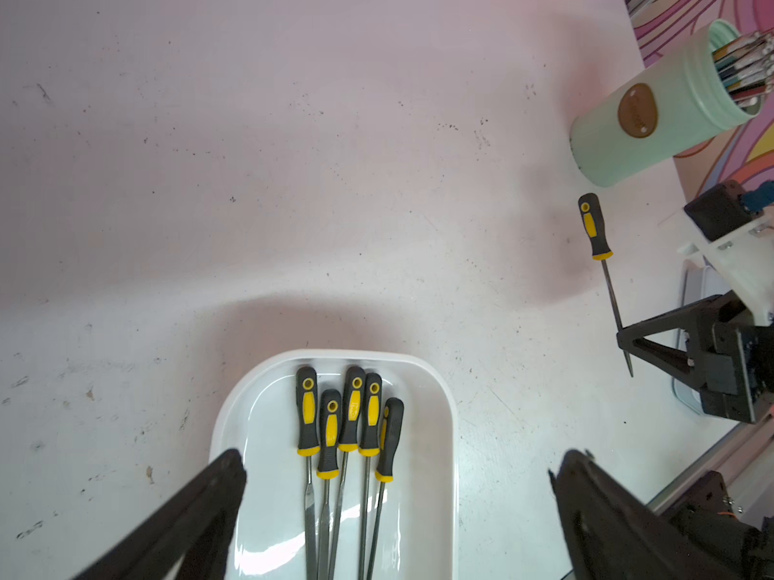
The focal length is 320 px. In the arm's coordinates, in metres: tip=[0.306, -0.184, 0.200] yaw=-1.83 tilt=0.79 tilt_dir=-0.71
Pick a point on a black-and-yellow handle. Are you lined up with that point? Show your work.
Black-and-yellow handle: at (393, 417)
Spot straight below the gripper: (310, 404)
Gap right in the picture ≈ 0.068 m
Gap up in the picture ≈ -0.013 m
Picture right, in the arm's axes = (cos(yaw), sin(yaw)) = (cos(-1.83), sin(-1.83)) = (-0.256, -0.967)
Picture up, in the arm's axes = (-sin(yaw), cos(yaw)) = (0.967, -0.256)
Move = gap right · picture right + gap up · picture up = 0.068 · (-0.256, -0.967) + (-0.013) · (0.967, -0.256) = (-0.030, -0.062) m
New position = tip + move = (0.306, -0.184) + (-0.030, -0.062) = (0.276, -0.246) m
Distance to move = √((-0.030)² + (-0.062)²) = 0.069 m
Lined up (within 0.02 m)? 0.069 ≥ 0.02, so no
